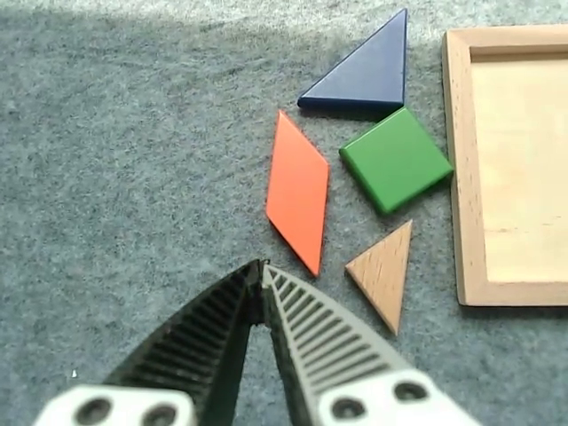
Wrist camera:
<question>Depth of pixel column 112, row 235 from the viewer? (Unit: cm) A rough figure will do.</question>
<answer>19</answer>
<question>What's the z-distance of pixel column 478, row 111 from the camera? (Unit: cm) A rough figure will do.</question>
<answer>18</answer>
<question>Need to know if pixel column 92, row 35 is further from the camera than pixel column 399, row 279. Write 1 for yes and 0 for no.</question>
<answer>1</answer>
